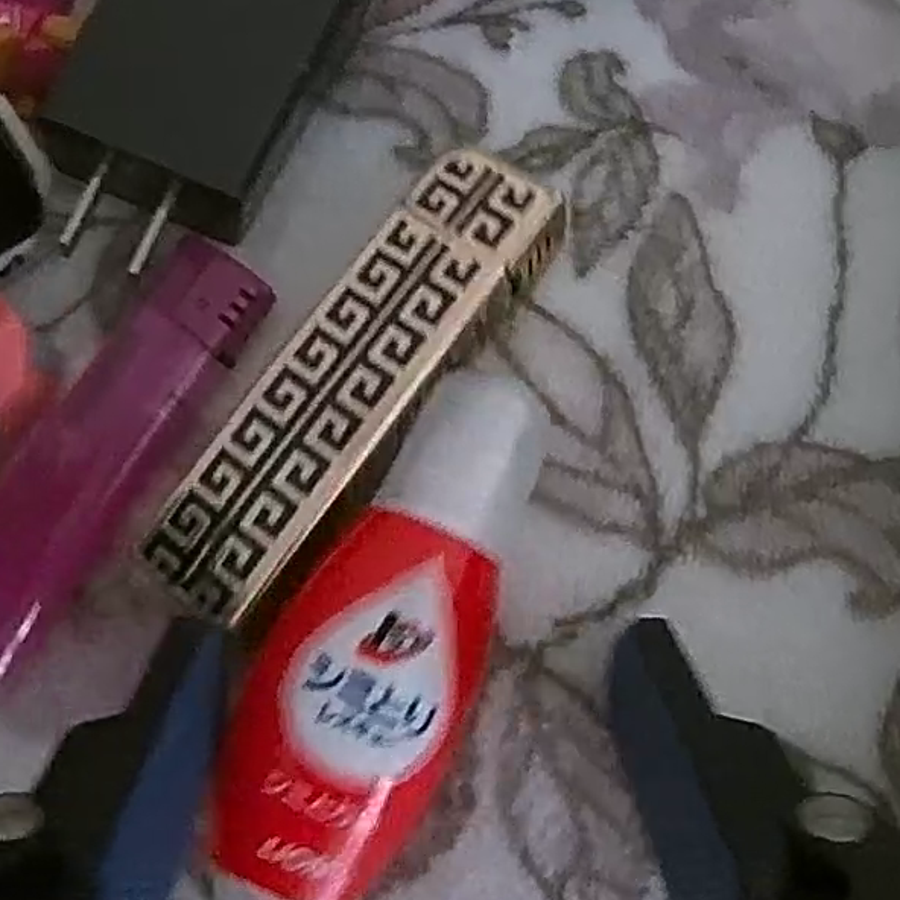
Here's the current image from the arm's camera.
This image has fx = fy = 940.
Could you estimate how far the red stain-remover bottle at (362, 684) is from the camera (cm)? Round it. Number only.
Answer:
11
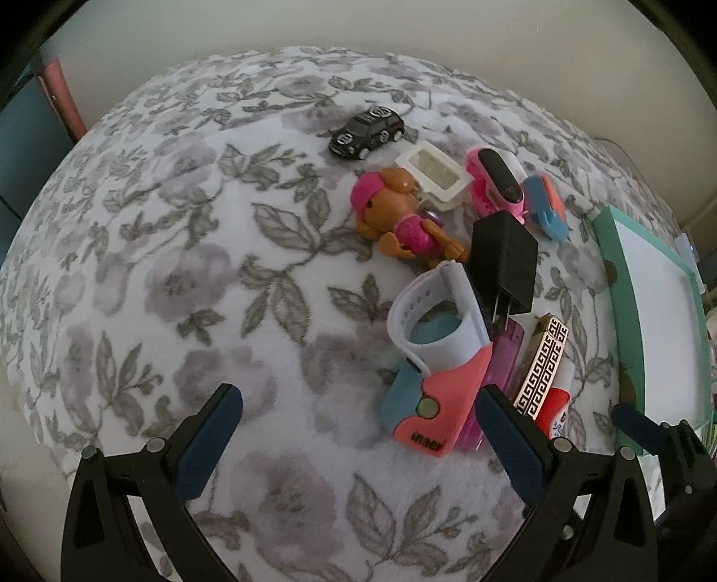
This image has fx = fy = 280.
Could you estimate how far the floral blanket at (192, 251) is from the camera (cm)? Round it. Number only.
Answer:
17
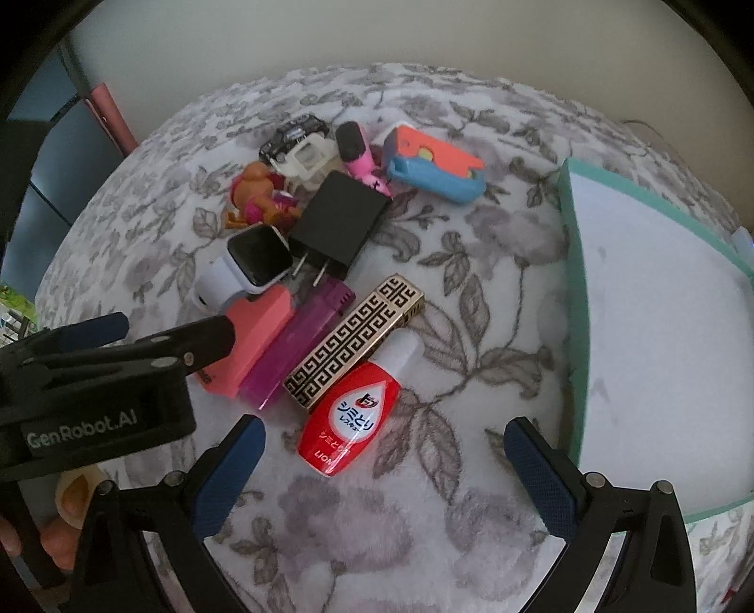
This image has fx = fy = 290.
Could you estimate how far the floral blanket at (430, 524) is from the camera (cm)? Round it. Number only.
Answer:
11
